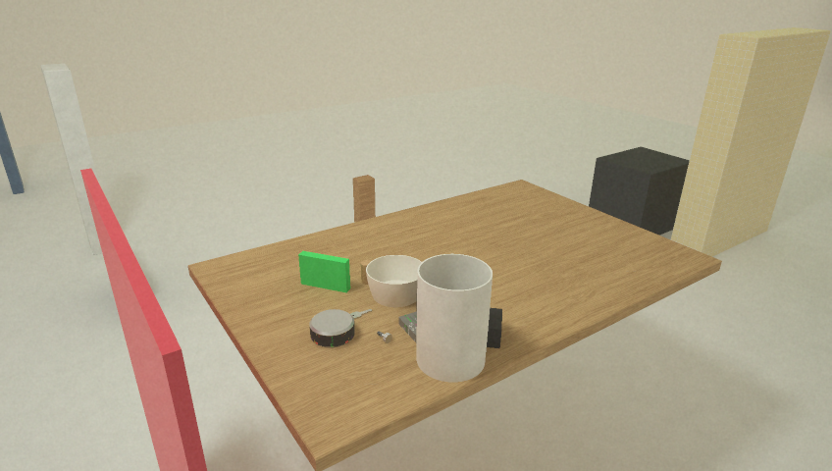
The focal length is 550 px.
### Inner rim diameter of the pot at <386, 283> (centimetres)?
12.4cm.

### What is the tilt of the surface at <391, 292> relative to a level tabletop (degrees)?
81 deg.

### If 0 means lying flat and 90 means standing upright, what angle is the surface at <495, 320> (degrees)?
0 deg.

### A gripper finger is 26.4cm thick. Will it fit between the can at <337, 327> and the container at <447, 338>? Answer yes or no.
No.

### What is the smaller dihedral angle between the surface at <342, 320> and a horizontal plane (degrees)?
0 deg.

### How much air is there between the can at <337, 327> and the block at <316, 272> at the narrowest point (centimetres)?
11.4cm.

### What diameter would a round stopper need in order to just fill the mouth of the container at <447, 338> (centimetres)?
12.1cm.

